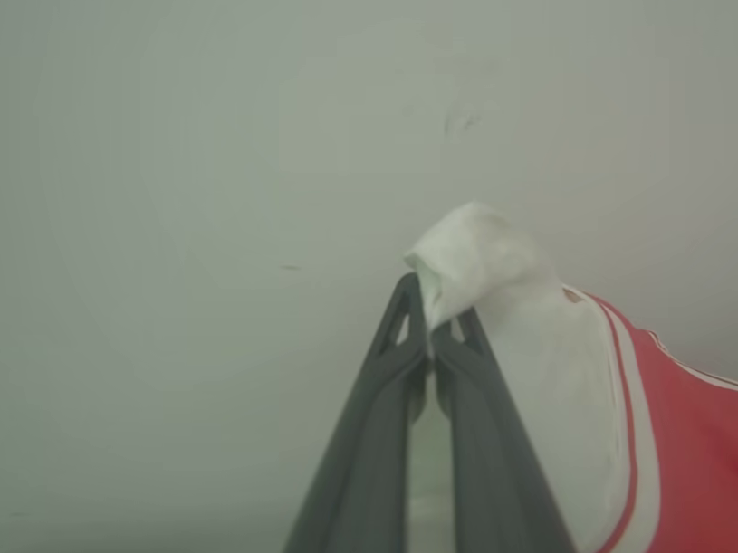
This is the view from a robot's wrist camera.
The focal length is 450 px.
<question>The spot at x=513, y=188 is how far from the camera?</question>
<answer>~27.0 cm</answer>
<question>The spot at x=514, y=43: more than 54 cm from the lens or not? Reply YES or NO.</question>
<answer>NO</answer>
<question>need distance the spot at x=407, y=223 to the spot at x=315, y=101</question>
<answer>~9.2 cm</answer>
